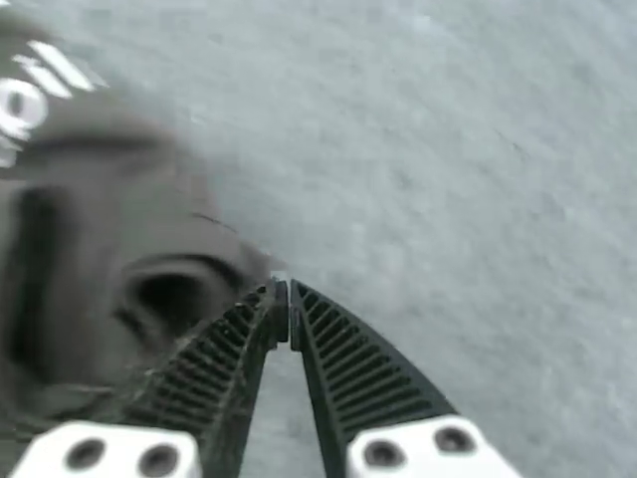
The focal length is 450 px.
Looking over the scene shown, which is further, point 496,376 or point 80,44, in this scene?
point 496,376

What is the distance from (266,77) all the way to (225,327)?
0.09 metres

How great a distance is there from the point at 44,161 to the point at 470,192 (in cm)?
14.9

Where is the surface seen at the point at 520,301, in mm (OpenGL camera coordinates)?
(83, -27, -182)

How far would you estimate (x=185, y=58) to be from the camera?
0.508 feet

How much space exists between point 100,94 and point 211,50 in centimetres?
4.0

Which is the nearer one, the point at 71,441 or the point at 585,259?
the point at 71,441

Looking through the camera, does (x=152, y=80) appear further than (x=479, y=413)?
No

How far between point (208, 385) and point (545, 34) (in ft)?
0.61

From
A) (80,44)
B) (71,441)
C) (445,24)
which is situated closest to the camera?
(71,441)

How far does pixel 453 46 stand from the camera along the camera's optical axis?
177 mm

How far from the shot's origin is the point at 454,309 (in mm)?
176

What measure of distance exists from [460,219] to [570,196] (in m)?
0.05

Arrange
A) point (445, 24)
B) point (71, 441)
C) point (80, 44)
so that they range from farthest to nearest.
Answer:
point (445, 24) → point (80, 44) → point (71, 441)

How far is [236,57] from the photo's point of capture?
6.24 inches

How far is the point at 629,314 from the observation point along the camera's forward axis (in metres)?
0.19

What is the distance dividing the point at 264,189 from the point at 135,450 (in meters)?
0.10

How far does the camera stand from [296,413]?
0.16 m

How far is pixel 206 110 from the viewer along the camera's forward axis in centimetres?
15.6

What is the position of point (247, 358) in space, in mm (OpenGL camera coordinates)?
(-15, -28, -103)

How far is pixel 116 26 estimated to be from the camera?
150 mm

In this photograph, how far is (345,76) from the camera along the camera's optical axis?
0.17 metres

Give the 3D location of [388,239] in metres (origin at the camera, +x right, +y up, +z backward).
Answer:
(0.029, -0.002, -0.170)
